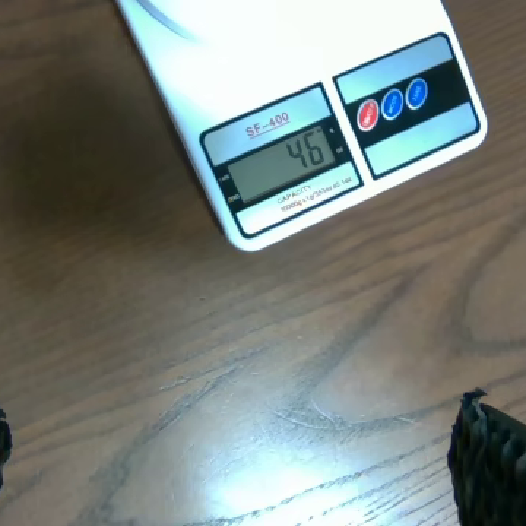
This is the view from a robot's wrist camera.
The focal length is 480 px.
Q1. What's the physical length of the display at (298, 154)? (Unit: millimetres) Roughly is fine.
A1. 50 millimetres.

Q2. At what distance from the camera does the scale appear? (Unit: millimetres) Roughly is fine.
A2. 232 millimetres.

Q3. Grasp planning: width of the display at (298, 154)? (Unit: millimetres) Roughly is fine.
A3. 20 millimetres.

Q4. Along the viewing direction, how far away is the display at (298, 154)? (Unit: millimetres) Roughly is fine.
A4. 231 millimetres.

